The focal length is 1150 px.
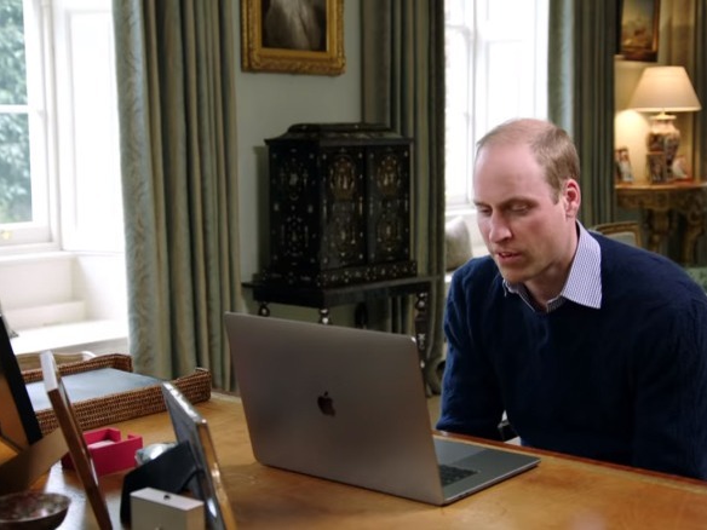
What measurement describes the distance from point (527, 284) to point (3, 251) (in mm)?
2959

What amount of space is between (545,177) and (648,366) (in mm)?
412

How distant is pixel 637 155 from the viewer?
7315 mm

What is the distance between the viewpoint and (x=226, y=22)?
4504 millimetres

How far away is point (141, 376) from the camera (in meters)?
2.61

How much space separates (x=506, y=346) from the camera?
2.42 m

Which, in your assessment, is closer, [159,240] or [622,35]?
[159,240]

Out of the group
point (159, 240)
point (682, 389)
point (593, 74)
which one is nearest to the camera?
point (682, 389)

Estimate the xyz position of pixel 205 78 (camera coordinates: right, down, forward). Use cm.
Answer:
(-57, -72, 439)

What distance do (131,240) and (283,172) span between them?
0.78m

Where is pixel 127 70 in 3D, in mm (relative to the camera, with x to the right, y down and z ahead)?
(-827, -712, 4187)

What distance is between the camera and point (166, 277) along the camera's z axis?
430 centimetres

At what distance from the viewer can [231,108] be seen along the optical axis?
4536 mm

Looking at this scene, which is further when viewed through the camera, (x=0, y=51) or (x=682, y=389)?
(x=0, y=51)

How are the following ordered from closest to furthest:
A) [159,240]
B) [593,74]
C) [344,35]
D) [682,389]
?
1. [682,389]
2. [159,240]
3. [344,35]
4. [593,74]

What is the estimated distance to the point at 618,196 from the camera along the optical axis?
6948mm

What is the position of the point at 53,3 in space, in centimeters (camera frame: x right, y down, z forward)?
(-124, -109, 473)

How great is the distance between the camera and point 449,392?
253cm

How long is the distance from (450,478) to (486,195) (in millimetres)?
569

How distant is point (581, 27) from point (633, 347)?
179 inches

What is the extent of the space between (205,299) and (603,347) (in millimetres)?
2432

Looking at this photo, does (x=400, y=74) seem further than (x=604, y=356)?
Yes

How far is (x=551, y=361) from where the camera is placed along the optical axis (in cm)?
234
